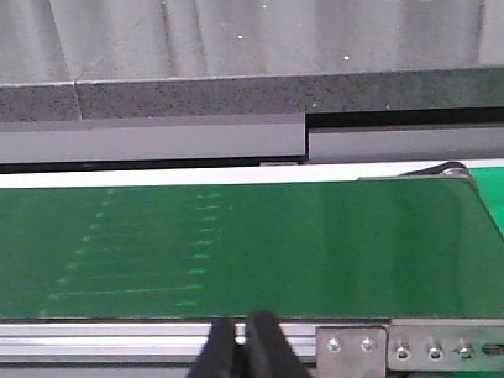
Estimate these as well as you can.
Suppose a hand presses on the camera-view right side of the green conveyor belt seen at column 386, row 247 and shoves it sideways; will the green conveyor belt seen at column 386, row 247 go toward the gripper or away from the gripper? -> Toward the gripper
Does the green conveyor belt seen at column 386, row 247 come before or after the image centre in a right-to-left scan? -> Before
